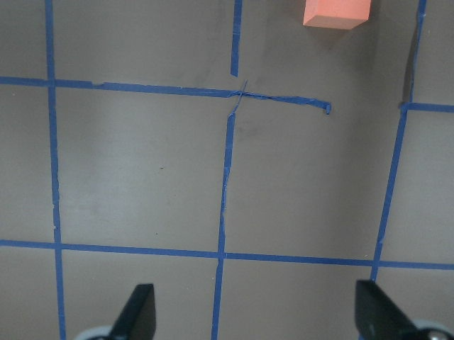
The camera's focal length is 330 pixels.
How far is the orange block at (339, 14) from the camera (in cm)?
39.6
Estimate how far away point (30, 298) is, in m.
0.521
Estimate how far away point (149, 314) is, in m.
0.136
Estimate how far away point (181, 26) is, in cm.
43.0
